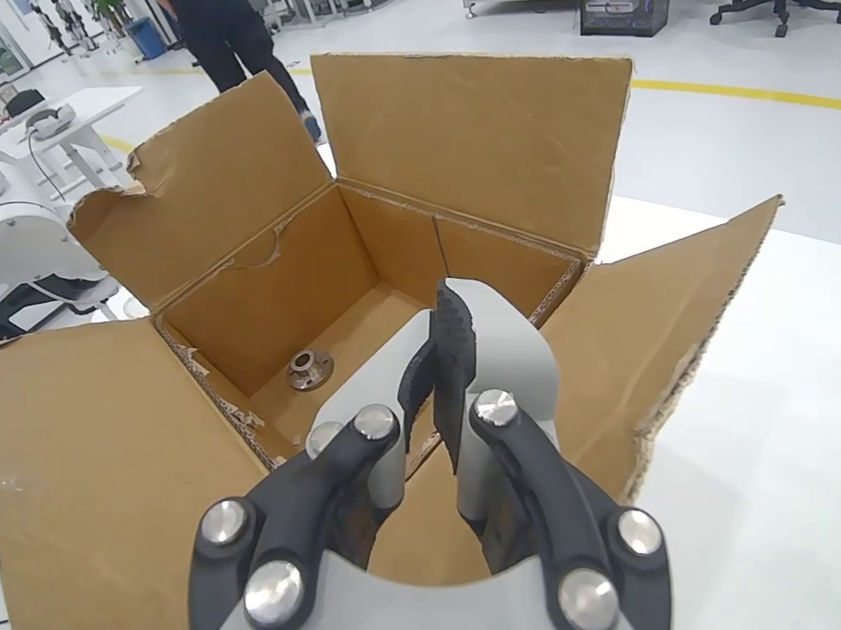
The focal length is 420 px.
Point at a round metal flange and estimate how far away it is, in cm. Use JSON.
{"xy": [307, 368], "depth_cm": 46.9}
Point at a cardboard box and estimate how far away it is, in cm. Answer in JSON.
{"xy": [469, 165], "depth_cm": 31.6}
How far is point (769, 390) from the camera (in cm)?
35.3
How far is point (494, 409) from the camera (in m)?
0.086
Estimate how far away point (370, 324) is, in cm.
52.3
